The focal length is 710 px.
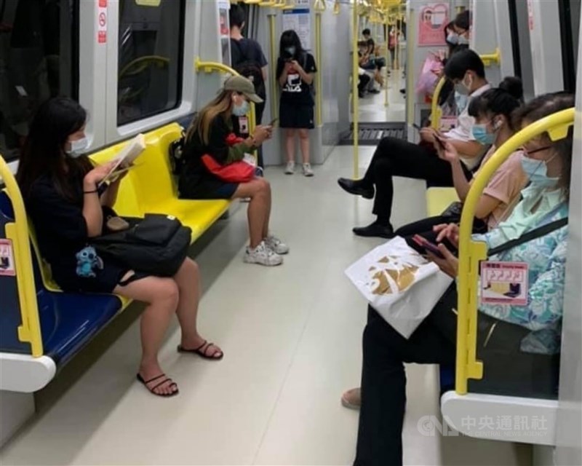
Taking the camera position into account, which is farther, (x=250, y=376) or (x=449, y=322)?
(x=250, y=376)

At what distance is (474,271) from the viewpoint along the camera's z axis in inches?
78.9

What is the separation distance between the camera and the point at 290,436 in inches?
112

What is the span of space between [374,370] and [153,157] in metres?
2.59

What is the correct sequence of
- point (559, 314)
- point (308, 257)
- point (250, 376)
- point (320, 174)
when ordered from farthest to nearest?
point (320, 174) > point (308, 257) > point (250, 376) > point (559, 314)

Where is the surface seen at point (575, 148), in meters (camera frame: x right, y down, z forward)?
(0.72, -0.21, 1.79)

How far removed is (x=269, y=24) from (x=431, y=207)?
13.4 ft

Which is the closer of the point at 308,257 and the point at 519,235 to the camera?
the point at 519,235

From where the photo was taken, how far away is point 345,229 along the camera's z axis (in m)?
5.66

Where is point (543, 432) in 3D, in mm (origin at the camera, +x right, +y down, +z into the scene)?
(752, 592, 2115)

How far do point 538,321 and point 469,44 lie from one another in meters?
4.31

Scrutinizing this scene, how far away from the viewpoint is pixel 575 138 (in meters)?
1.78

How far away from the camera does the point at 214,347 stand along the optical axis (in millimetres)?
3547

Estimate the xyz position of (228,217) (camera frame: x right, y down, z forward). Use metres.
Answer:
(-0.54, -0.13, 6.06)

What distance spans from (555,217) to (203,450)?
158 cm

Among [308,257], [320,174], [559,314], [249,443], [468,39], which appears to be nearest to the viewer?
[559,314]

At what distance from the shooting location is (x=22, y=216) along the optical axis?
233 cm

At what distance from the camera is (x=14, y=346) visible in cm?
257

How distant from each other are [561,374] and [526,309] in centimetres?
22

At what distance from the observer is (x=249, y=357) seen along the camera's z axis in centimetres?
354

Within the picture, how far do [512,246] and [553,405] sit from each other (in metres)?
0.49

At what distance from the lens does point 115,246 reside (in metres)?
3.03

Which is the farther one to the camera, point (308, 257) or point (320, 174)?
point (320, 174)
